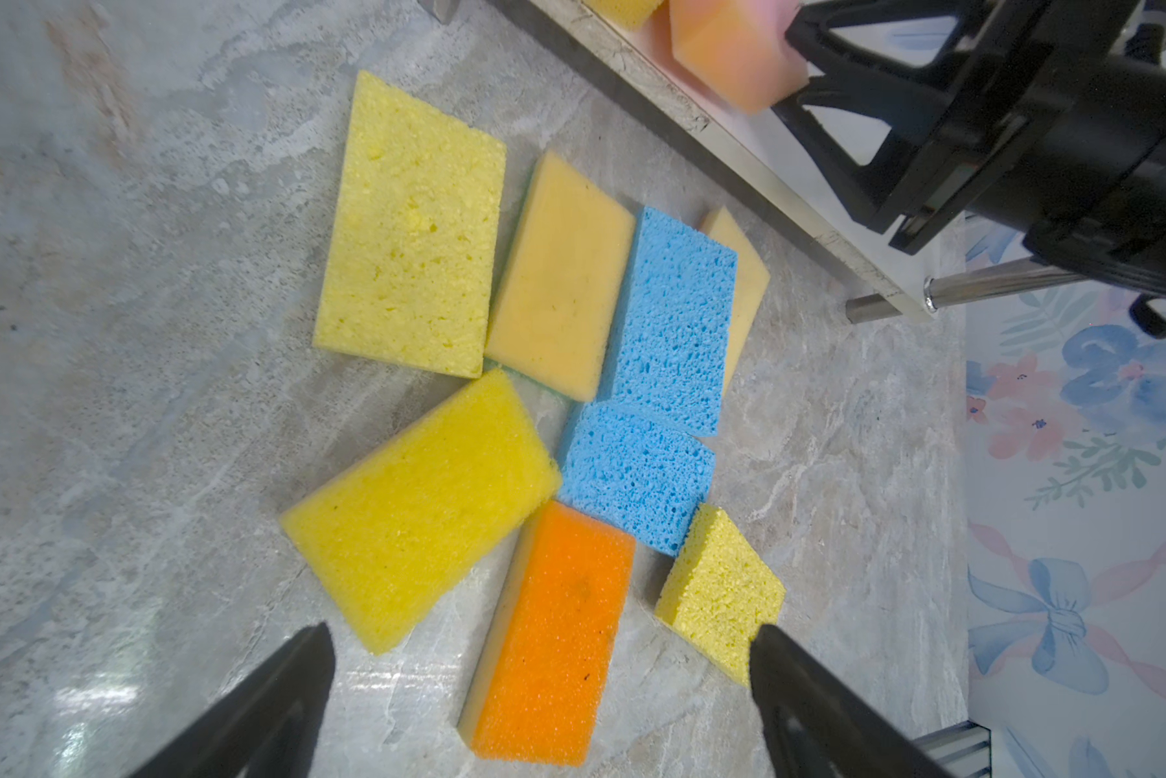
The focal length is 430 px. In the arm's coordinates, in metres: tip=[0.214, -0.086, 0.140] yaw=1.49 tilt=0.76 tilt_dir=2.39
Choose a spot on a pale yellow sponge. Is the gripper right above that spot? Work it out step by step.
Pale yellow sponge: pixel (725, 592)
Going straight down, the gripper lands at: (404, 548)
Gap right in the picture ≈ 0.213 m
Gap up in the picture ≈ -0.050 m
Picture right, in the arm's axes = (cos(yaw), sin(yaw)) = (cos(1.49), sin(1.49)) = (0.081, 0.997)
Picture up, in the arm's axes = (-sin(yaw), cos(yaw)) = (-0.997, 0.081)
Move = gap right * picture right + gap up * picture up = 0.213 * (0.081, 0.997) + (-0.050) * (-0.997, 0.081) = (0.067, 0.208) m
Target = tip + move = (0.214, -0.086) + (0.067, 0.208) = (0.281, 0.122) m
Distance to move = sqrt(0.067^2 + 0.208^2) = 0.219 m
Lined up (within 0.02 m)? 0.219 >= 0.02, so no
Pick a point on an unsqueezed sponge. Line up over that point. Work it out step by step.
Unsqueezed sponge: pixel (638, 471)
Going straight down, the gripper lands at: (404, 548)
Gap right in the picture ≈ 0.144 m
Gap up in the picture ≈ 0.027 m
Picture right, in the arm's axes = (cos(yaw), sin(yaw)) = (cos(1.49), sin(1.49)) = (0.081, 0.997)
Picture up, in the arm's axes = (-sin(yaw), cos(yaw)) = (-0.997, 0.081)
Move = gap right * picture right + gap up * picture up = 0.144 * (0.081, 0.997) + 0.027 * (-0.997, 0.081) = (-0.015, 0.146) m
Target = tip + move = (0.214, -0.086) + (-0.015, 0.146) = (0.199, 0.060) m
Distance to move = sqrt((-0.015)^2 + 0.146^2) = 0.147 m
Lined up before the move (within 0.02 m)? 0.147 >= 0.02, so no
